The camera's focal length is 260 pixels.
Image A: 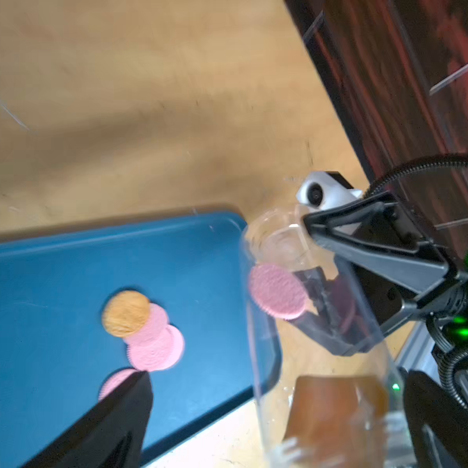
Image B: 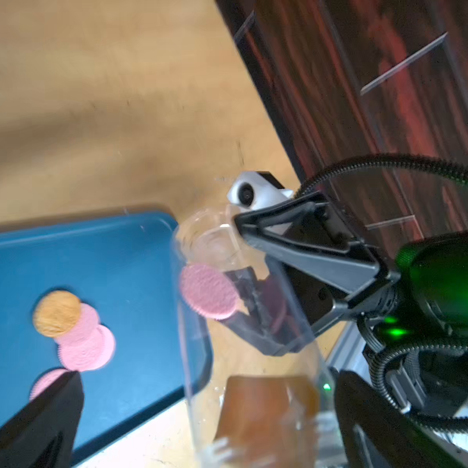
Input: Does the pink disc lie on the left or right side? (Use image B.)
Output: left
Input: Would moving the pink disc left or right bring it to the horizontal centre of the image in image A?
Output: right
